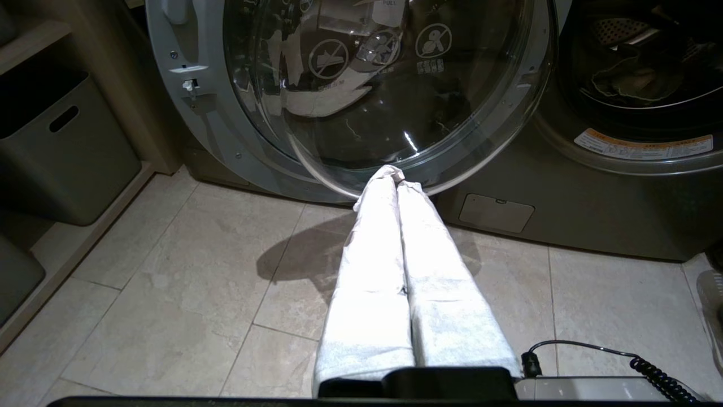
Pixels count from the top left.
Q: For this image, determine the depth of point (125, 24).
A: 78 centimetres
Q: I want to know how far point (260, 269) is from the camera.
A: 97 centimetres
Q: i need the depth for point (114, 149)
A: 100 centimetres
Q: Point (125, 24) is how far from point (317, 261)?
A: 69 centimetres
Q: For this photo, is point (186, 360) or point (140, 273) closer to the camera?
A: point (186, 360)
